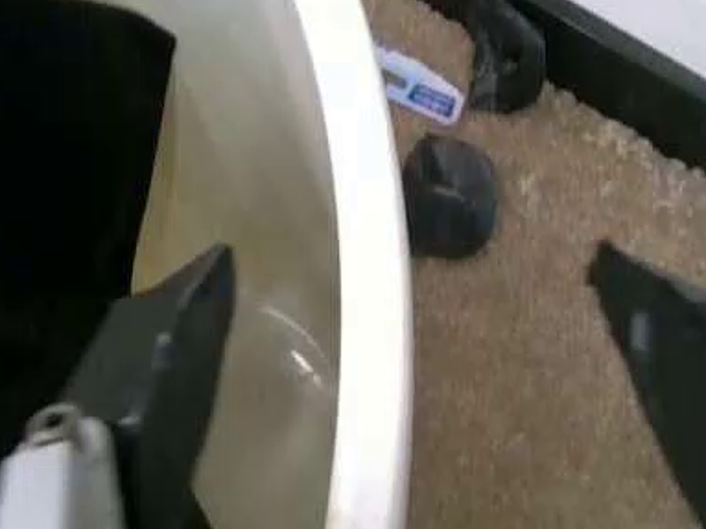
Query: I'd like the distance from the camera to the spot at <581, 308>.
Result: 35.4cm.
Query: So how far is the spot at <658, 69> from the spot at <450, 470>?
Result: 20.4cm.
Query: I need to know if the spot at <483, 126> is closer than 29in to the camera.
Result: Yes.
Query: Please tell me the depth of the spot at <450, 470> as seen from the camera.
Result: 34.2cm.
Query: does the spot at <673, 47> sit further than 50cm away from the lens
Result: No.
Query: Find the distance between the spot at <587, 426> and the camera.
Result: 33.6cm.
